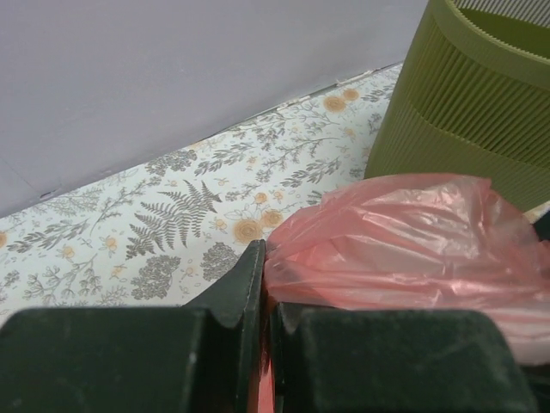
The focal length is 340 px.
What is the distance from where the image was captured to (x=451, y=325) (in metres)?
0.033

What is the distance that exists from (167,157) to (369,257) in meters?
0.471

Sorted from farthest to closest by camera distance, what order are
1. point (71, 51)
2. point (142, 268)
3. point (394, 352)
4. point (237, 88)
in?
point (237, 88) > point (142, 268) > point (71, 51) > point (394, 352)

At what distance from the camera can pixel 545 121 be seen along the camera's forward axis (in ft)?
0.884

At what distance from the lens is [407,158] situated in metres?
0.393

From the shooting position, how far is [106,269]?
1.496 ft

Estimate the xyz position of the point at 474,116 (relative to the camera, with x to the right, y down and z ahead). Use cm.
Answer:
(18.4, -8.3, 29.8)

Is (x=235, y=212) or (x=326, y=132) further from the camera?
(x=326, y=132)

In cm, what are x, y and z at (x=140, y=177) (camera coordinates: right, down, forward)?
(-19.9, -5.0, 52.3)

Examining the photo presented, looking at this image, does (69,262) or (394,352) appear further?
(69,262)

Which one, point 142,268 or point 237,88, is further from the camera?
point 237,88

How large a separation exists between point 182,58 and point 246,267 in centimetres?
41.4

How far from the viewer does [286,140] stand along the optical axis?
1.855 ft

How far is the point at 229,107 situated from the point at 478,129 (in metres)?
0.376

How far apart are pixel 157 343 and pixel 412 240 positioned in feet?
0.402

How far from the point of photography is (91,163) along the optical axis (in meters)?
0.501

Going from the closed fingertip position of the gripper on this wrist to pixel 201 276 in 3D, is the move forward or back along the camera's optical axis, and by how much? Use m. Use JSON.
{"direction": "forward", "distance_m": 0.308}

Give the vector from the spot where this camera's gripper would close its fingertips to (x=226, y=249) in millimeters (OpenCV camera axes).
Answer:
(-57, 39, 326)

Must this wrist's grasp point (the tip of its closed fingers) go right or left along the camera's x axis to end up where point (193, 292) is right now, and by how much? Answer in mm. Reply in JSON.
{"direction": "left", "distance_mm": 97}

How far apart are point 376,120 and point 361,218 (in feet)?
1.658

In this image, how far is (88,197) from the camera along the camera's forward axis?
0.505 meters

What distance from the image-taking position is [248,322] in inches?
2.72

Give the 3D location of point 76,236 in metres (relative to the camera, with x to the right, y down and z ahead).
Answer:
(-0.274, 0.038, 0.476)

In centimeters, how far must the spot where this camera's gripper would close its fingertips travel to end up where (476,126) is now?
26.4

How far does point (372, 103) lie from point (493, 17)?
0.714 ft

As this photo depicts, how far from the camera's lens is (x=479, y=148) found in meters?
0.322

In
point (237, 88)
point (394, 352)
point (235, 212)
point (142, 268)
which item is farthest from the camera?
point (237, 88)
